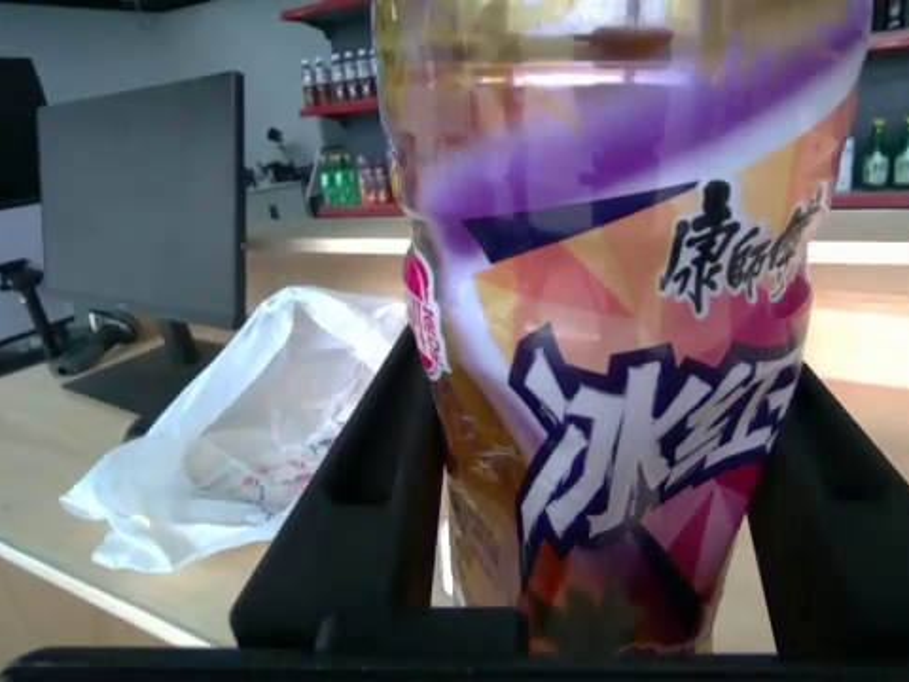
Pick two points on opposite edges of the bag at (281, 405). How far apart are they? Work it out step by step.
Actual size ≈ 32.9 cm
Endpoints: (114, 567), (389, 301)
Size in pixels = sqrt((389 - 114)^2 + (567 - 301)^2) = 383 px
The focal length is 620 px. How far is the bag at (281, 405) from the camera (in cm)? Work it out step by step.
Distance = focal length * actual size / size in pixels = 620 * 32.9 / 383 = 53.3 cm
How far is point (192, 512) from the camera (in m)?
0.491
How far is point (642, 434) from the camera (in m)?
0.078
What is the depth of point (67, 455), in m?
0.638
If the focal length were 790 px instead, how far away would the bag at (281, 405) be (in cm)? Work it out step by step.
Distance = focal length * actual size / size in pixels = 790 * 32.9 / 383 = 67.9 cm
